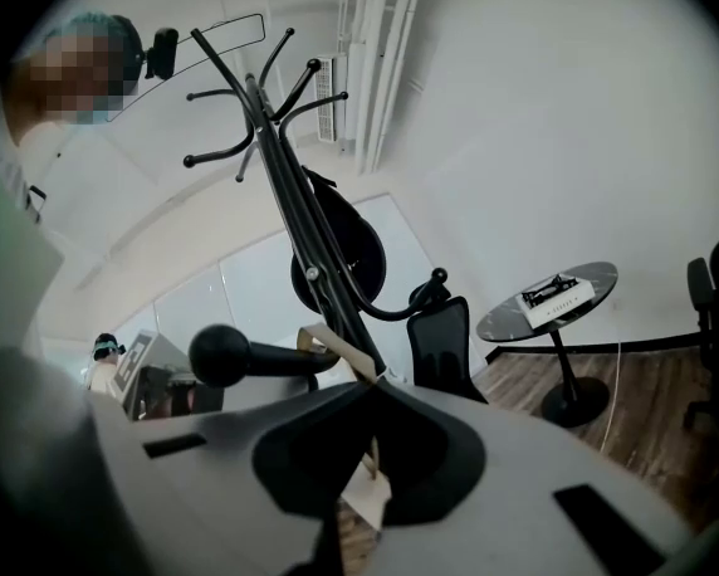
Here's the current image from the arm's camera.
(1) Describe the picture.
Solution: A tilted wide-angle view of a white-walled room shows a black coat rack with a black item hanging on it, a small round table, black chairs, and people wearing head coverings.
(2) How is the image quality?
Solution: Slightly soft, with dark corners and wide-angle distortion
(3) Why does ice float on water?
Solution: Ice floats because it is less dense than liquid water.
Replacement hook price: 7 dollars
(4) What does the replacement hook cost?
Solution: 7 dollars
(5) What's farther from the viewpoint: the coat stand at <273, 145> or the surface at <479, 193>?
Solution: the surface at <479, 193>
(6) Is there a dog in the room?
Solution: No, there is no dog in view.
